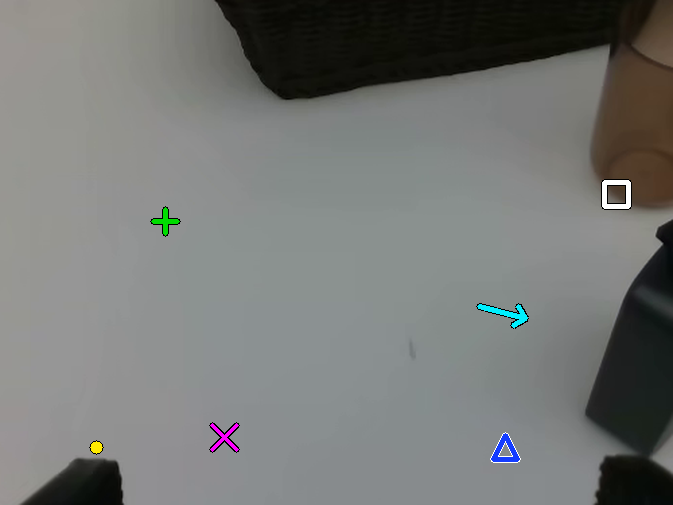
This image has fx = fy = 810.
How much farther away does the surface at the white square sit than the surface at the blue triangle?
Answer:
8.1 centimetres
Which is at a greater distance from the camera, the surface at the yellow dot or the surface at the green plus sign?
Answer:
The surface at the green plus sign
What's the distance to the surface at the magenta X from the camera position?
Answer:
36.2 centimetres
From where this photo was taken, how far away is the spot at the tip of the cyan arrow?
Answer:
39.6 centimetres
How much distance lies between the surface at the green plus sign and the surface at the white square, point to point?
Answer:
24.0 centimetres
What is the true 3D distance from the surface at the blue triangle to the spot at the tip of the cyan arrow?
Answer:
7.0 centimetres
